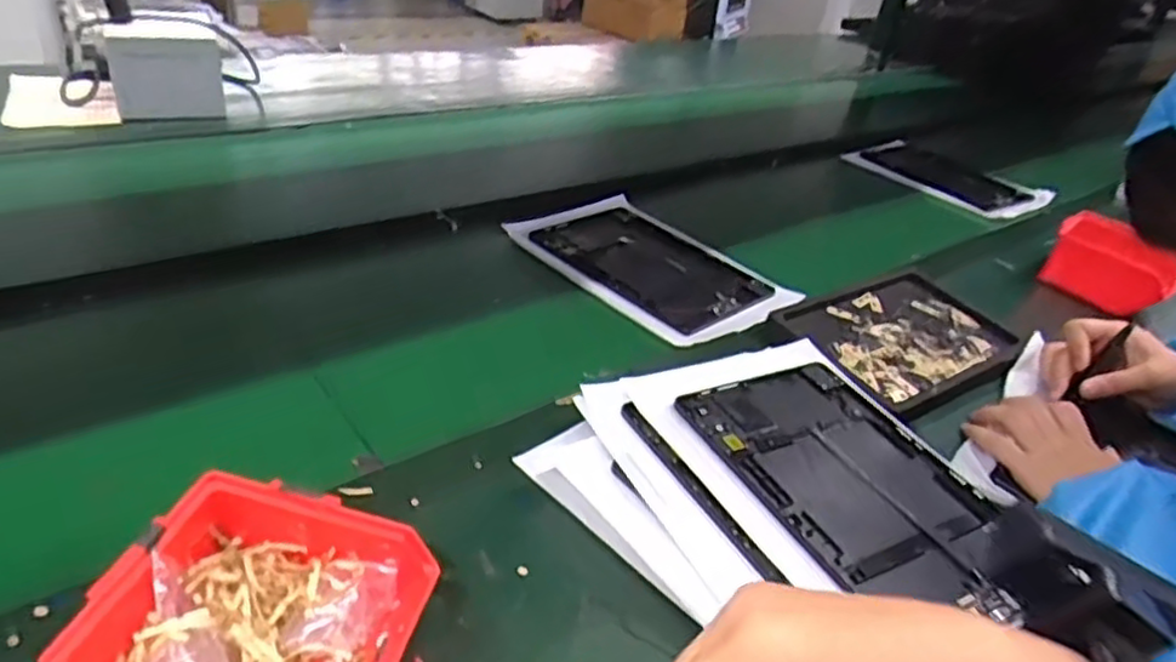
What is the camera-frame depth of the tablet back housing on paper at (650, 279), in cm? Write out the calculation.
Opposite edges: (528, 234), (773, 293)
Real span parallel to the image plane: about 28.0 cm
Span in pixels = sqrt((773 - 528)^2 + (293 - 234)^2) = 252 px
Focal length: about 770 px
Depth = focal length * real span / span in pixels = 770 * 28.0 / 252 = 85.6 cm
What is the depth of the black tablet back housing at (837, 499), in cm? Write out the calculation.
Opposite edges: (710, 388), (970, 594)
Real span parallel to the image plane: about 23.1 cm
Span in pixels = sqrt((970 - 710)^2 + (594 - 388)^2) = 332 px
Depth = focal length * real span / span in pixels = 770 * 23.1 / 332 = 53.6 cm
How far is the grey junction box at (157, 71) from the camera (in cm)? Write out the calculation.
Opposite edges: (108, 70), (222, 71)
Real span parallel to the image plane: about 14.9 cm
Span in pixels = sqrt((222 - 108)^2 + (71 - 70)^2) = 114 px
Depth = focal length * real span / span in pixels = 770 * 14.9 / 114 = 100.6 cm
